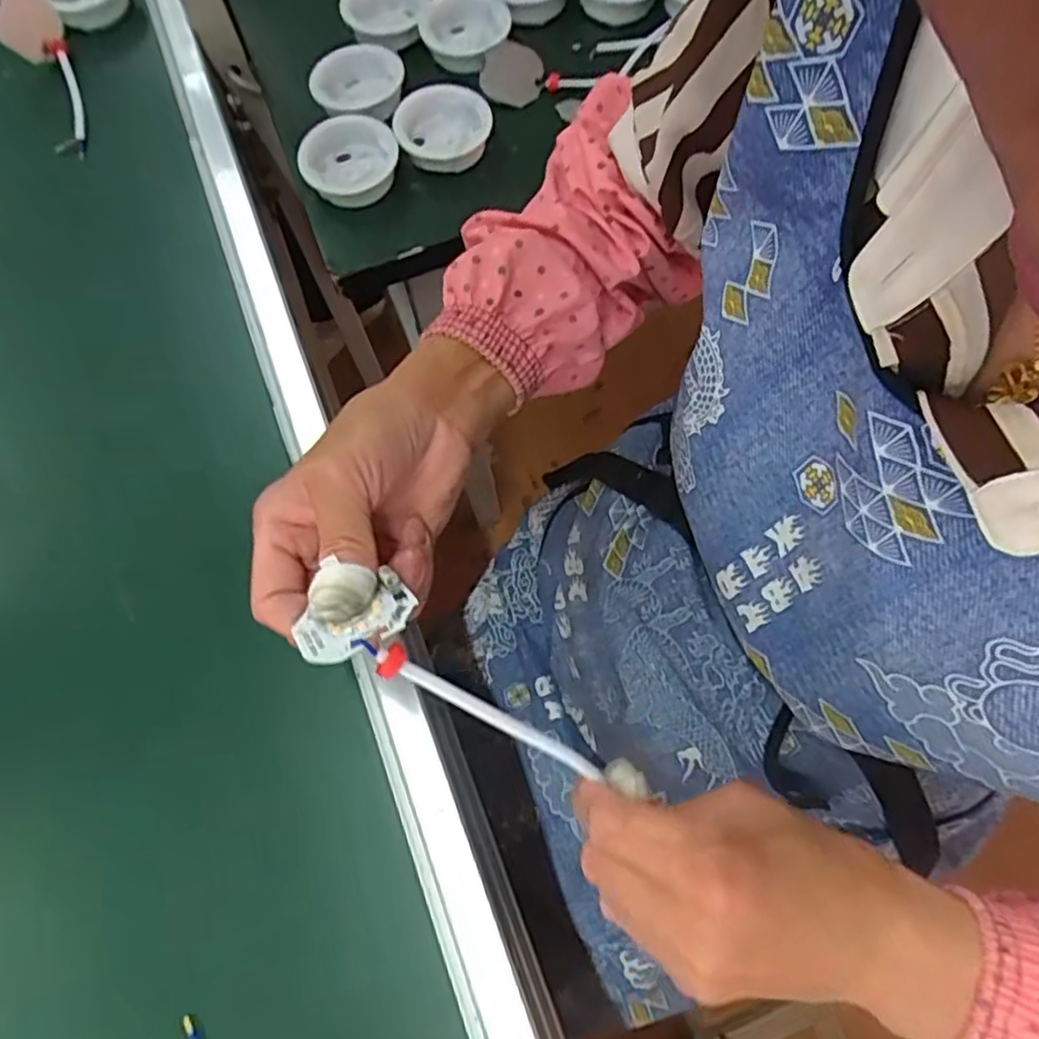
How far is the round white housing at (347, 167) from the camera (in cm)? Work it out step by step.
Endpoints: (297, 160), (398, 160)
Actual size ≈ 7.3 cm
Size in pixels = 398 - 297 = 101 px
Focal length ≈ 700 px
Distance from the camera = focal length · actual size / size in pixels = 700 · 7.3 / 101 = 50.6 cm
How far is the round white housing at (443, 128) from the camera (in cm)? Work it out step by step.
Endpoints: (392, 126), (493, 126)
Actual size ≈ 7.4 cm
Size in pixels = 493 - 392 = 101 px
Distance from the camera = focal length · actual size / size in pixels = 700 · 7.4 / 101 = 51.3 cm
